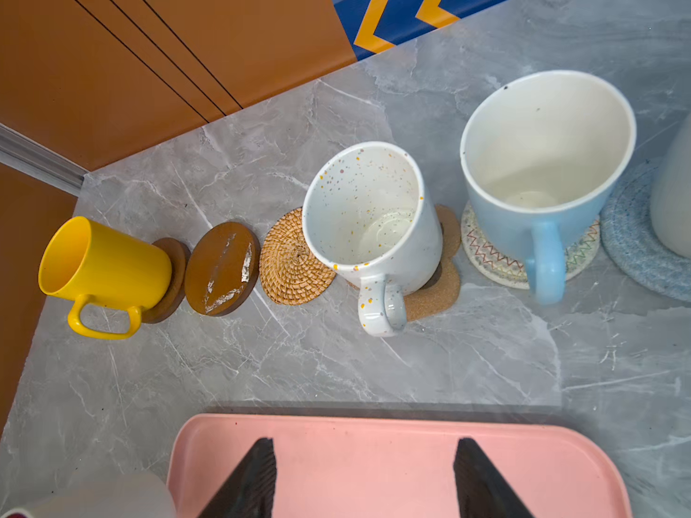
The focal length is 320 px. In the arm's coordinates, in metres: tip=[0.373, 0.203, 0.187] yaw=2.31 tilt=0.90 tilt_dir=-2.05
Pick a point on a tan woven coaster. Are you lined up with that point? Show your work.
Tan woven coaster: at (290, 264)
Where the gripper would land if it went straight down: (456, 419)
Error right in the picture ≈ -0.161 m
Error up in the picture ≈ 0.144 m
Picture right, in the arm's axes = (cos(yaw), sin(yaw)) = (cos(2.31), sin(2.31)) = (-0.674, 0.739)
Picture up, in the arm's axes = (-sin(yaw), cos(yaw)) = (-0.739, -0.674)
Move = error right × picture right + error up × picture up = -0.161 × (-0.674, 0.739) + 0.144 × (-0.739, -0.674) = (0.002, -0.216) m
Target = tip + move = (0.373, 0.203) + (0.002, -0.216) = (0.375, -0.013) m
Distance to move = √(0.002² + (-0.216)²) = 0.216 m
Lined up (within 0.02 m)? 0.216 ≥ 0.02, so no
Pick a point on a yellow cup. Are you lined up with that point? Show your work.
Yellow cup: at (99, 268)
Where the gripper would land if it went straight down: (456, 419)
Error right in the picture ≈ -0.327 m
Error up in the picture ≈ 0.133 m
Picture right, in the arm's axes = (cos(yaw), sin(yaw)) = (cos(2.31), sin(2.31)) = (-0.674, 0.739)
Picture up, in the arm's axes = (-sin(yaw), cos(yaw)) = (-0.739, -0.674)
Move = error right × picture right + error up × picture up = -0.327 × (-0.674, 0.739) + 0.133 × (-0.739, -0.674) = (0.122, -0.331) m
Target = tip + move = (0.373, 0.203) + (0.122, -0.331) = (0.495, -0.128) m
Distance to move = √(0.122² + (-0.331)²) = 0.353 m
Lined up (within 0.02 m)? 0.353 ≥ 0.02, so no
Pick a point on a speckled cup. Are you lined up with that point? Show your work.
Speckled cup: at (369, 215)
Where the gripper would land if it went straight down: (456, 419)
Error right in the picture ≈ -0.059 m
Error up in the picture ≈ 0.166 m
Picture right, in the arm's axes = (cos(yaw), sin(yaw)) = (cos(2.31), sin(2.31)) = (-0.674, 0.739)
Picture up, in the arm's axes = (-sin(yaw), cos(yaw)) = (-0.739, -0.674)
Move = error right × picture right + error up × picture up = -0.059 × (-0.674, 0.739) + 0.166 × (-0.739, -0.674) = (-0.083, -0.155) m
Target = tip + move = (0.373, 0.203) + (-0.083, -0.155) = (0.290, 0.048) m
Distance to move = √((-0.083)² + (-0.155)²) = 0.176 m
Lined up (within 0.02 m)? 0.176 ≥ 0.02, so no
